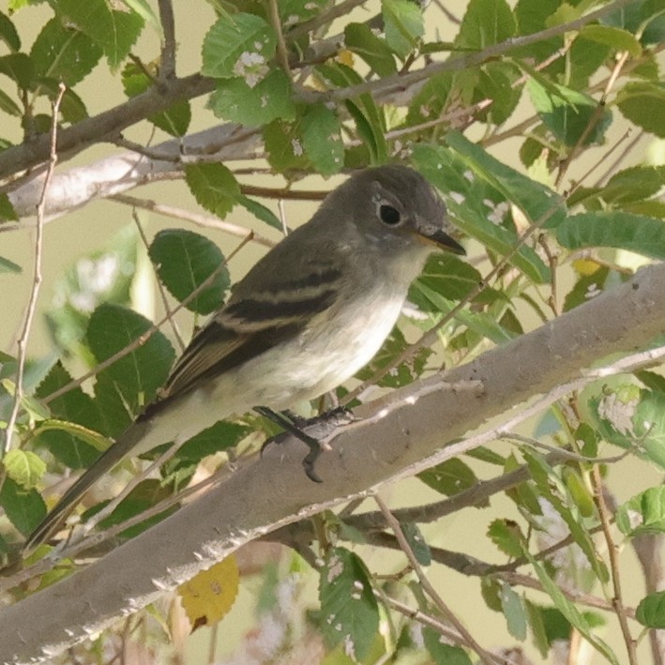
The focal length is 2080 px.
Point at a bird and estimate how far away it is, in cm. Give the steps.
Pixel: (293, 320)
Edge pixels: (22, 552), (438, 195)
Size in the image = sqrt((438 - 22)**2 + (552 - 195)**2) = 548 px
Physical size ~ 14.0 cm
Distance = focal length * physical size / size in the image = 2080 * 14.0 / 548 = 53.1 cm
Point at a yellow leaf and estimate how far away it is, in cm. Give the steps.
Pixel: (210, 593)
Edge pixels: (189, 624), (235, 560)
Size in the image = sqrt((235 - 189)**2 + (624 - 560)**2) = 79 px
Physical size ~ 1.7 cm
Distance = focal length * physical size / size in the image = 2080 * 1.7 / 79 = 44.8 cm
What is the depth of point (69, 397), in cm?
47.6
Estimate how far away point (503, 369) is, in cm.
34.8
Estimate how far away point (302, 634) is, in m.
0.486
